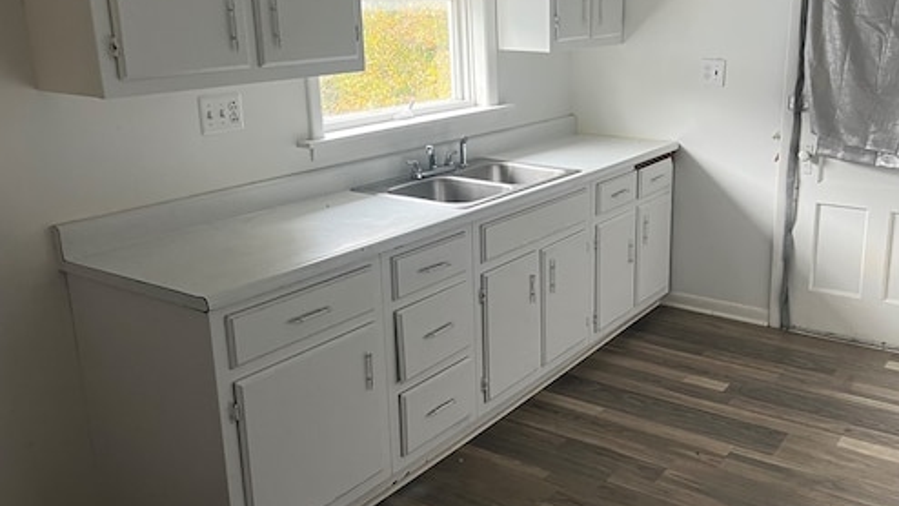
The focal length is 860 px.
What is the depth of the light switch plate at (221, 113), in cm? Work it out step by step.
Opposite edges: (199, 113), (243, 113)
Real size ~ 14.2 cm
Size in the image = 243 - 199 = 44 px
Distance = focal length * real size / size in the image = 860 * 14.2 / 44 = 277.5 cm
